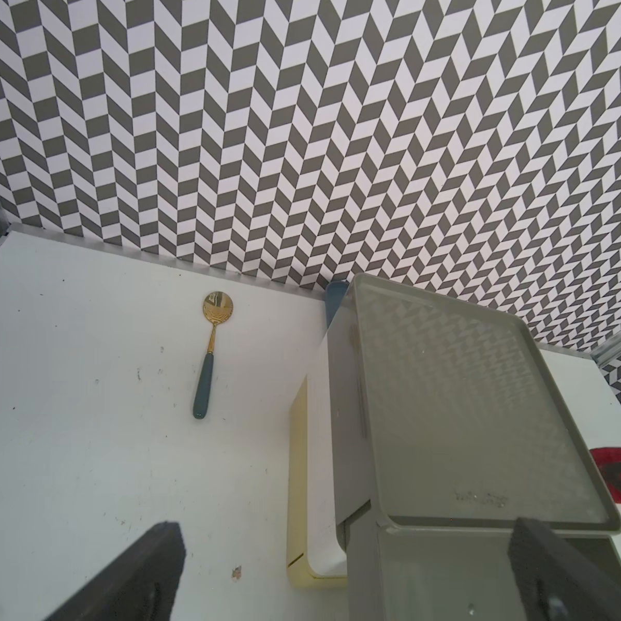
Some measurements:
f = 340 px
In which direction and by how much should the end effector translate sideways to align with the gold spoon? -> Something like 16.0 centimetres to the left.
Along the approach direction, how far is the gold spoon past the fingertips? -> 39.8 centimetres or so.
